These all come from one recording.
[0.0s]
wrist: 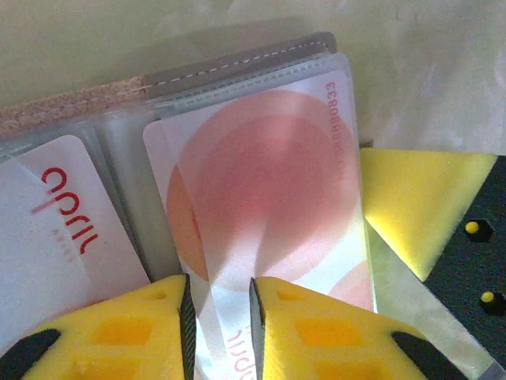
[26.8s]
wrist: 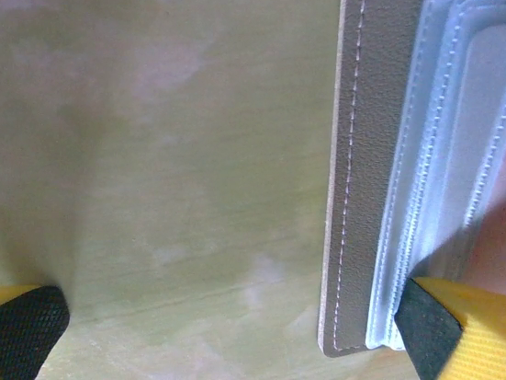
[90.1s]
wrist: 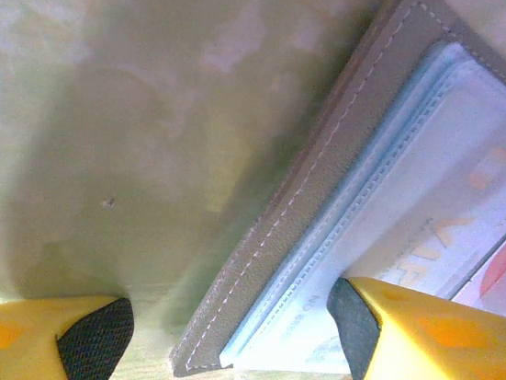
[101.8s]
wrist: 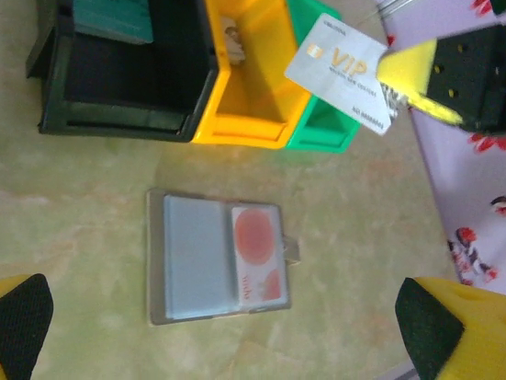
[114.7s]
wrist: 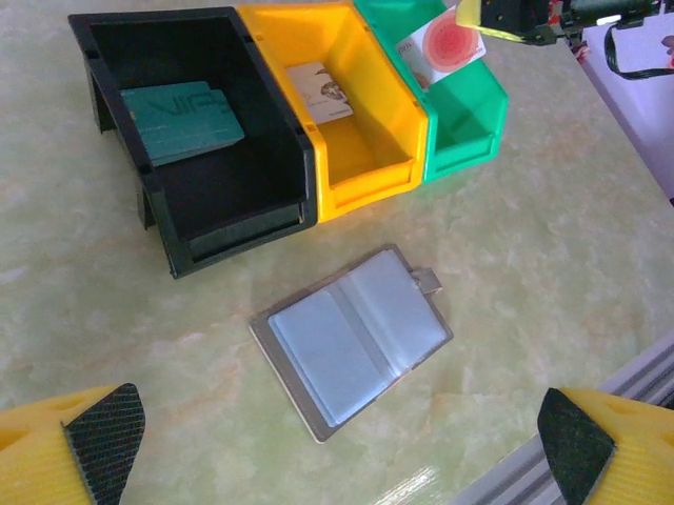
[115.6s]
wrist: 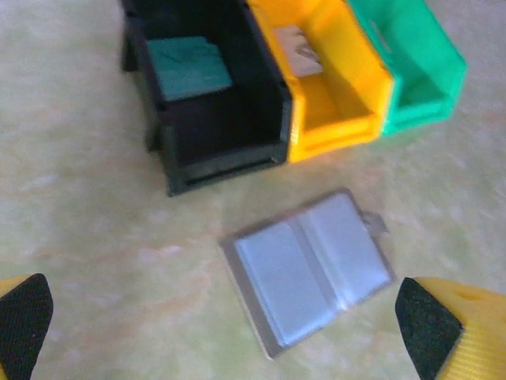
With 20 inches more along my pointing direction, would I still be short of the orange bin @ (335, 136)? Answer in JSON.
{"result": false}

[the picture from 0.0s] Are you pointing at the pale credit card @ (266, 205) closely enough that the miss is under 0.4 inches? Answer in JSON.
{"result": false}

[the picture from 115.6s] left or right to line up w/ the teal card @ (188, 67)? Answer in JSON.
{"result": "left"}

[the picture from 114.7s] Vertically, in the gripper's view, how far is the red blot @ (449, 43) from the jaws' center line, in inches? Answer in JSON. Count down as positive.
{"down_in": -2.2}

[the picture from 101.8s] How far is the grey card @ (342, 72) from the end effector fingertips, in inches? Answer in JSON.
{"result_in": 8.2}

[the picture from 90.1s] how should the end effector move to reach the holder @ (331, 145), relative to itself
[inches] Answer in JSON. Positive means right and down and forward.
{"right_in": 0.8, "down_in": -1.6, "forward_in": -0.3}

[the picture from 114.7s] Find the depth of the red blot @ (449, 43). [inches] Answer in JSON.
{"result_in": 15.5}

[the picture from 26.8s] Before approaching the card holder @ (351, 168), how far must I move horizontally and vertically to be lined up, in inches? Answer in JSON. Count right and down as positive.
{"right_in": 1.1, "down_in": -1.2}

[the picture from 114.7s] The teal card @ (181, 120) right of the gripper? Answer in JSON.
{"result": false}

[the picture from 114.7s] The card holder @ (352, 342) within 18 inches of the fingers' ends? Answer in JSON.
{"result": true}

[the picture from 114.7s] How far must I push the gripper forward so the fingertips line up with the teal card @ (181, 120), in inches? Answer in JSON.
{"result_in": 11.2}

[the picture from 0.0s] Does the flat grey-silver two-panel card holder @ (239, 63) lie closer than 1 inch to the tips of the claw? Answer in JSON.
{"result": false}

